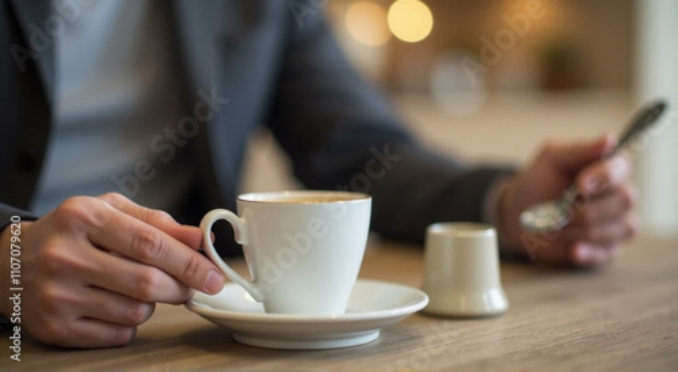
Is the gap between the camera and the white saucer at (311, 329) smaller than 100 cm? Yes
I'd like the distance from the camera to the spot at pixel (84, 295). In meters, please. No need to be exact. ~0.66 m
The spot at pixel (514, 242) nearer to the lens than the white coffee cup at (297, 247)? No
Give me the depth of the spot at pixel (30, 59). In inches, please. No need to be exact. ~37 in
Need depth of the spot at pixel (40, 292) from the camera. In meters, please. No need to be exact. ~0.66 m
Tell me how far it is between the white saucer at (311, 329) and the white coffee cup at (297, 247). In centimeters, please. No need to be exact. ~5 cm
